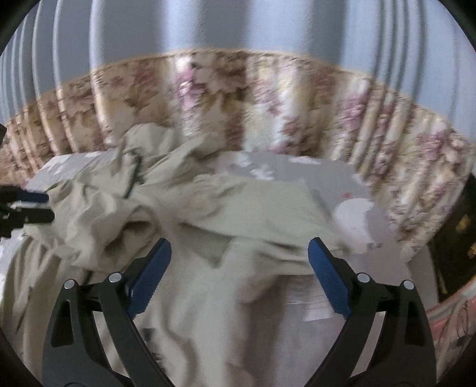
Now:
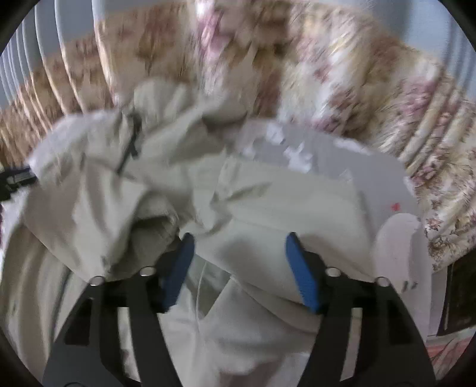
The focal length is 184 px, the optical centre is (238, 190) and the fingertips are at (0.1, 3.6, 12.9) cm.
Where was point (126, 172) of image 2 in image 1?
[133, 194]
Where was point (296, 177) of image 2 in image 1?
[261, 185]
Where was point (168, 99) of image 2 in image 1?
[160, 139]
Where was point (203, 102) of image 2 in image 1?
[187, 141]
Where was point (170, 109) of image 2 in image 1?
[163, 147]
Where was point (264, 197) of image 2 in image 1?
[237, 201]
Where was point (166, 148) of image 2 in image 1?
[165, 176]
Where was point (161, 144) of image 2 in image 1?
[161, 173]
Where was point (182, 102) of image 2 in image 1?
[171, 142]
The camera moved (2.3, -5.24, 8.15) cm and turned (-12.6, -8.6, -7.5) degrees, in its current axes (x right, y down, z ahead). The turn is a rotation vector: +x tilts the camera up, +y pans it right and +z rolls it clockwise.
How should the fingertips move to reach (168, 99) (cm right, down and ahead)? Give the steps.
Match in image 1: (160, 139)
Lens distortion: too large to triangulate
Depth ≈ 25.7 cm
Right of the camera ≈ -11.4 cm
Down from the camera ≈ -14.9 cm
From the fingertips = (right, down, depth) − fingertips = (-11.4, -14.9, 25.7) − (0.1, 3.6, 12.9) = (-11.5, -18.5, 12.8) cm
Would closing now pinch that exact spot? no
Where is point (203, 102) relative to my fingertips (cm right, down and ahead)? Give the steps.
Match in image 1: (187, 141)
Lens distortion: too large to triangulate
Depth ≈ 25.1 cm
Right of the camera ≈ -5.3 cm
Down from the camera ≈ -13.3 cm
From the fingertips = (right, down, depth) − fingertips = (-5.3, -13.3, 25.1) − (0.1, 3.6, 12.9) = (-5.4, -16.9, 12.2) cm
Would closing now pinch that exact spot? no
